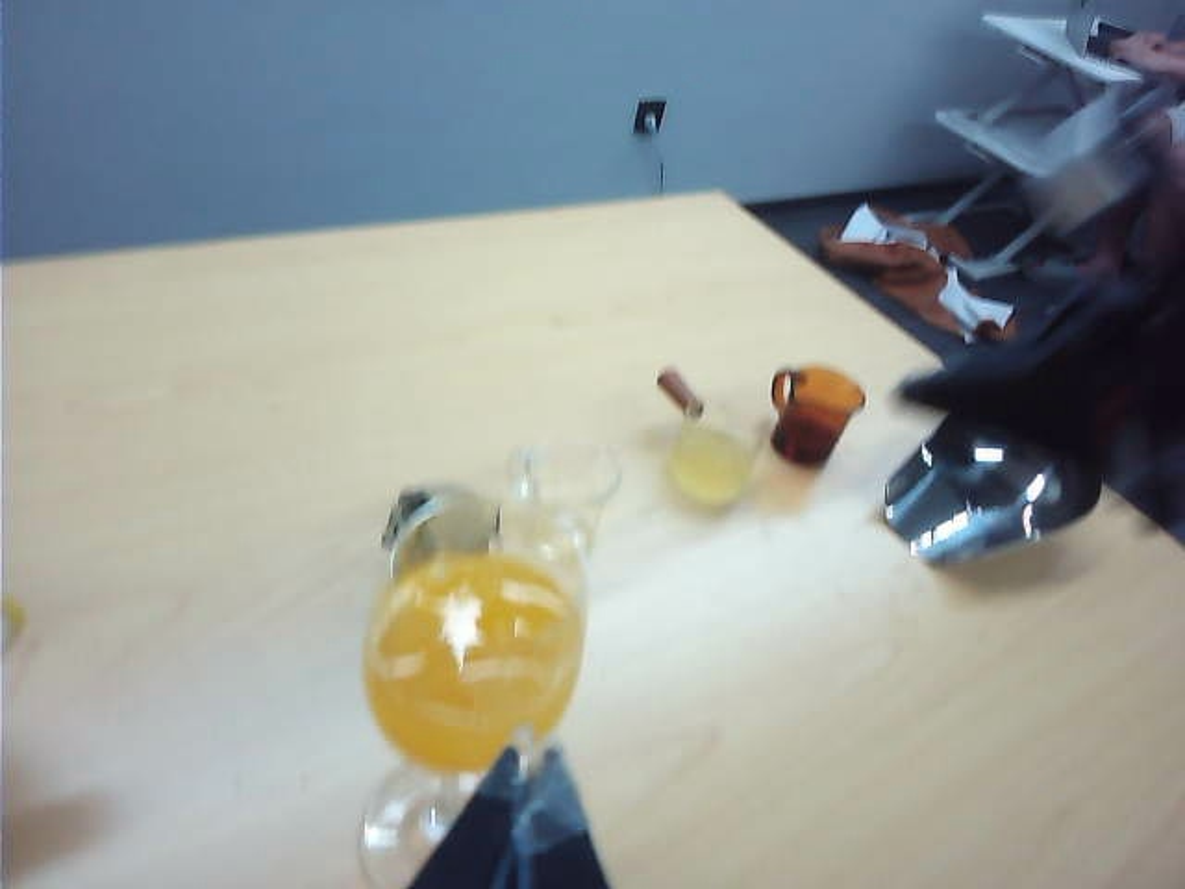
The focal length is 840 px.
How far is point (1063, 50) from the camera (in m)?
2.500
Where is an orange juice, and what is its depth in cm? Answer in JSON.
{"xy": [474, 638], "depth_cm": 27.9}
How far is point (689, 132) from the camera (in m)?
2.538
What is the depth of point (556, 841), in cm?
8.0
